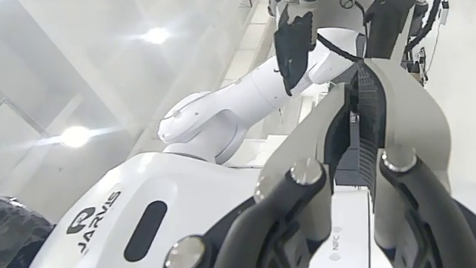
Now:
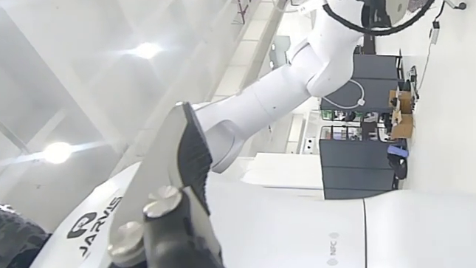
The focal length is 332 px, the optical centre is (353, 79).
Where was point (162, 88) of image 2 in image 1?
[173, 72]
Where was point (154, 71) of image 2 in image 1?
[165, 56]
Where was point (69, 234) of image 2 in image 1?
[68, 229]
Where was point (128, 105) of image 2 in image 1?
[141, 91]
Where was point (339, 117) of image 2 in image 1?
hidden
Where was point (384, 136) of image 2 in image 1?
hidden
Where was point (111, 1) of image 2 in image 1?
out of view
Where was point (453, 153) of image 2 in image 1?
[463, 135]
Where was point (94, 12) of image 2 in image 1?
out of view
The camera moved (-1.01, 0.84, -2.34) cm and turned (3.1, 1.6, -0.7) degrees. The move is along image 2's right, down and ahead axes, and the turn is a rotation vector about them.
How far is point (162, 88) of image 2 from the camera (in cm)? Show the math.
In image 1: (173, 72)
Lens distortion: small
Without the rotation = (173, 72) rotated by (-3.1, -1.6, 0.7) degrees = (161, 88)
Parallax in x = 161 - 162 = -1 px, too small to triangulate
Estimated depth: about 548.1 cm
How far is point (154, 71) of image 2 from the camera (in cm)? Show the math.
In image 1: (165, 56)
Lens distortion: small
Without the rotation = (165, 56) rotated by (-3.1, -1.6, 0.7) degrees = (153, 71)
Parallax in x = 153 - 154 = -1 px, too small to triangulate
Estimated depth: about 530.4 cm
